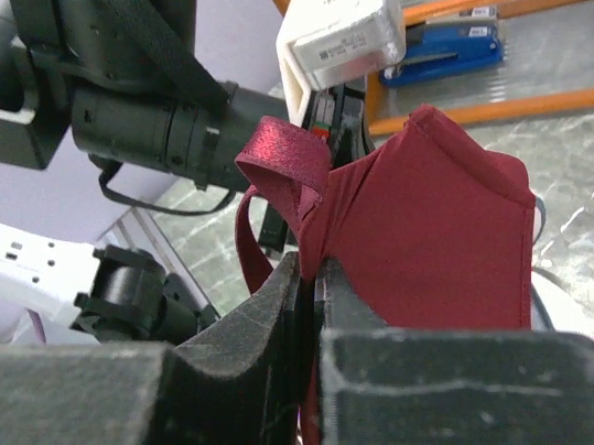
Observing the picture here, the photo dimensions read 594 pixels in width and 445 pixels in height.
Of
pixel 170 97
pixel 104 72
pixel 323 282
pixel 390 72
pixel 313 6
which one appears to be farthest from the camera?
pixel 390 72

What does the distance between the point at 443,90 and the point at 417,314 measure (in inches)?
19.05

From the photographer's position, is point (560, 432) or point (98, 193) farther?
point (98, 193)

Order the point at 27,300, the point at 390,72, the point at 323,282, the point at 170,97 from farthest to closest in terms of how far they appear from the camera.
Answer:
the point at 390,72
the point at 27,300
the point at 170,97
the point at 323,282

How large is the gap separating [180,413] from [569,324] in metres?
0.402

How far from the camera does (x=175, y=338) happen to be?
0.507 metres

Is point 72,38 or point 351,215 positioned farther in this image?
point 72,38

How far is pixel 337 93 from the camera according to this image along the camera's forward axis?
0.761 ft

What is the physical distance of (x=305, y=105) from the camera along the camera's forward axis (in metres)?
0.214

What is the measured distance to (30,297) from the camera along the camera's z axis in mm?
422

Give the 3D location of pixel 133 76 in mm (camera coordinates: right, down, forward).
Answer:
(-71, -64, 213)

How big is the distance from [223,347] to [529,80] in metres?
0.540

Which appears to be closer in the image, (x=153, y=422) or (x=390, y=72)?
(x=153, y=422)

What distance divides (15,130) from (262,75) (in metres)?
0.573

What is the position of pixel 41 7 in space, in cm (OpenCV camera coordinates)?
(-10.3, -8.7, 19.6)

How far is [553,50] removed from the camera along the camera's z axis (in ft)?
1.693

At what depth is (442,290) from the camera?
145 millimetres

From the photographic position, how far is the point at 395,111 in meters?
0.591

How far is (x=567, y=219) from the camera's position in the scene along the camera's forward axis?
40.9 centimetres

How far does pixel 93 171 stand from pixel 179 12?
0.566 meters

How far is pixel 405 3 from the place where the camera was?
0.438 meters

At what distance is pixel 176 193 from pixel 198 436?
0.719 m

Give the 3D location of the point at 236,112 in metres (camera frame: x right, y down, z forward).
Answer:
(-0.030, -0.055, 0.243)
